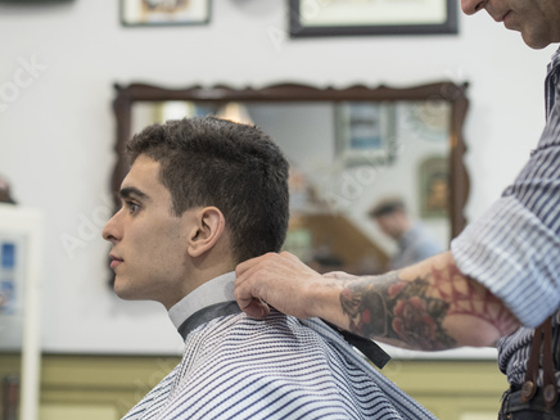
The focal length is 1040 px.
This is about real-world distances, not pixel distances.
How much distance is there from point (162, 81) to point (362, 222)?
3.10 feet

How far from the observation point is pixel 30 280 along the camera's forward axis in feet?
12.3

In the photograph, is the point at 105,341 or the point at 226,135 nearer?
the point at 226,135

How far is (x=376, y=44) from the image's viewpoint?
13.0 ft

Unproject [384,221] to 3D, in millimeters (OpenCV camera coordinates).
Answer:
(383, 42, 3824)

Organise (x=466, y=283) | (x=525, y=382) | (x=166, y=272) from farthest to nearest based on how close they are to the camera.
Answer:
1. (x=166, y=272)
2. (x=525, y=382)
3. (x=466, y=283)

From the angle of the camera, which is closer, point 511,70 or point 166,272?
point 166,272

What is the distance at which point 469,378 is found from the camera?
12.5ft

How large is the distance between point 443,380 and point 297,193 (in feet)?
2.83

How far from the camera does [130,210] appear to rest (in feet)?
5.89

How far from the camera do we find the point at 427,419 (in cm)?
148

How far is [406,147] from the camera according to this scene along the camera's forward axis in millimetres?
3866

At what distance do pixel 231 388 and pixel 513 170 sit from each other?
2.78 m

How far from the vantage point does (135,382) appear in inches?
153

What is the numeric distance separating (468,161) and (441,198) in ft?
0.60

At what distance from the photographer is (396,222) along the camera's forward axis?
3.82 m

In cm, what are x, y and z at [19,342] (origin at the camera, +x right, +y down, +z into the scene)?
(-95, 48, 379)

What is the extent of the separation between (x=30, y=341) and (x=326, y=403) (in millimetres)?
2680

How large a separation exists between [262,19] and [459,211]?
3.44ft

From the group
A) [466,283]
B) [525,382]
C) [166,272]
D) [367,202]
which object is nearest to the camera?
[466,283]

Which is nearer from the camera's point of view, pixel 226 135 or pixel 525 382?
pixel 525 382

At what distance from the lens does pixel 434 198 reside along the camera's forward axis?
12.6ft

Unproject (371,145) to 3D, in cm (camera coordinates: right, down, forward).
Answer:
(34, -24, 386)
